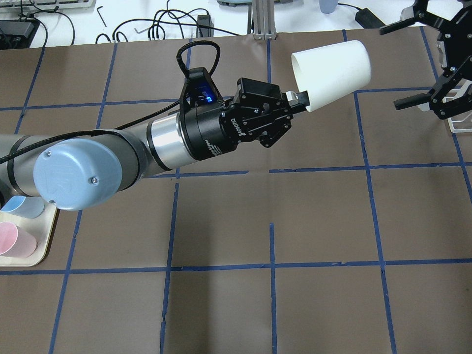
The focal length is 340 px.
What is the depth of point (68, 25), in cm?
126.2
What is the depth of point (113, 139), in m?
0.42
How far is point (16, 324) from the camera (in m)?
0.77
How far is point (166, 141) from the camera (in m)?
0.46
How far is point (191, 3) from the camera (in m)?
1.28
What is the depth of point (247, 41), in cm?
107.2
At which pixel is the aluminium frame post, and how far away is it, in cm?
(264, 11), 97.1 cm
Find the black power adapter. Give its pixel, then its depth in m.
(368, 19), 1.152 m
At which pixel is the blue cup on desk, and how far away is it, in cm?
(327, 6), 118.0 cm
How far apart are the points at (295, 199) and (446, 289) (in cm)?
38.4
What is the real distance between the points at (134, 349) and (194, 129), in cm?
54.1
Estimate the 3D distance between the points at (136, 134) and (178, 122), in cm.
6.1
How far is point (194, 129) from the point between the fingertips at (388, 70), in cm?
25.7
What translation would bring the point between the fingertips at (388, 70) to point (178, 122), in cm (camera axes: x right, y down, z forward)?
-26.9, 5.8, 4.1
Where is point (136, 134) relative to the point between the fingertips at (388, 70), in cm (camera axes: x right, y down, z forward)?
-32.7, 7.3, 4.9
